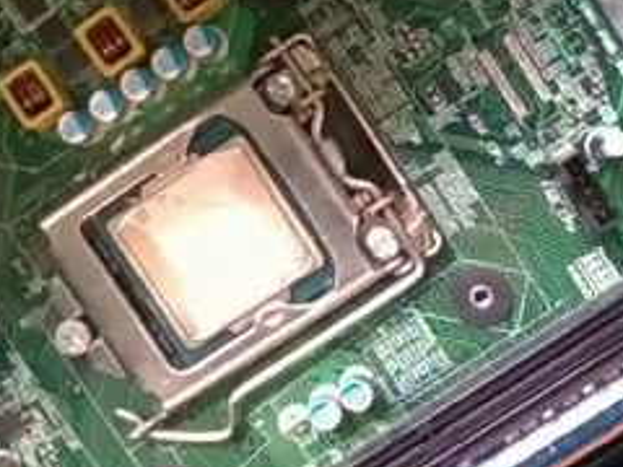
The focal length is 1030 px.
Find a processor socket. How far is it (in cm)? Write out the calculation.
Position in the image: (253, 234)
Opposite edges: (93, 331), (380, 143)
Size in the image = √((380 − 93)² + (331 − 143)²) = 343 px
Physical size ≈ 6.8 cm
Depth = focal length × physical size / size in the image = 1030 × 6.8 / 343 = 20.4 cm
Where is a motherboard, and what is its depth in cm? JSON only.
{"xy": [154, 190], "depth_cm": 20.0}
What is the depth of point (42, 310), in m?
0.208
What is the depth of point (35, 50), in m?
0.203
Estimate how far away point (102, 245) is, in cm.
20.3
